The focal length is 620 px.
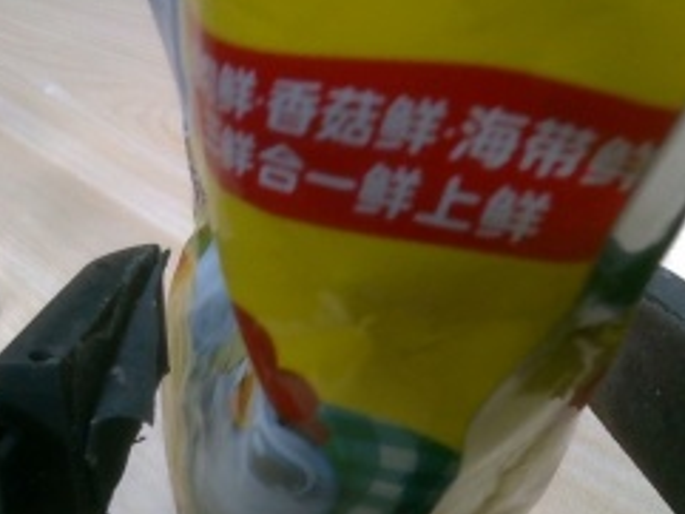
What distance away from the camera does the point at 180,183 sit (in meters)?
0.27

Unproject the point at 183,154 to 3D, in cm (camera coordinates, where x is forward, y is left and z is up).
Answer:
(28.5, 7.5, 4.8)

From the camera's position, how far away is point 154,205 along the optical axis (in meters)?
0.25

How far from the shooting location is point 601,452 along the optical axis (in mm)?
161

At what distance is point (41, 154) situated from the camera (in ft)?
0.95

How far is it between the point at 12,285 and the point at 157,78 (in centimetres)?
18.6

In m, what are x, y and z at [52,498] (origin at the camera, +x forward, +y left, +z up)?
(0.068, 0.032, -0.027)

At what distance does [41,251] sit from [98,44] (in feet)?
0.77

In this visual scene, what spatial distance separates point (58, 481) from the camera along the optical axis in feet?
0.22

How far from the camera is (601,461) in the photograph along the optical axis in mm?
159

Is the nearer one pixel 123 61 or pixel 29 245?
pixel 29 245

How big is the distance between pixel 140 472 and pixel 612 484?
0.382ft

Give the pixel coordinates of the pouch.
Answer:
(419, 254)

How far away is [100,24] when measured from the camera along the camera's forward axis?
0.44 metres

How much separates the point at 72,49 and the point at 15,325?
0.27m

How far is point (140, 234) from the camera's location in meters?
0.24
